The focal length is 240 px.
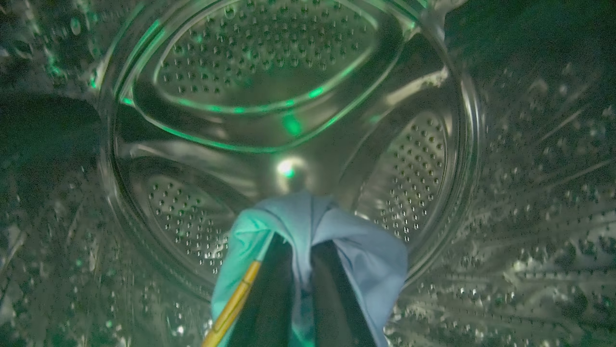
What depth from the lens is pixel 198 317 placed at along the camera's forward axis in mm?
321

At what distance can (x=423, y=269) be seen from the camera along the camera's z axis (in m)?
0.346

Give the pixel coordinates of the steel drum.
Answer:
[270, 63]
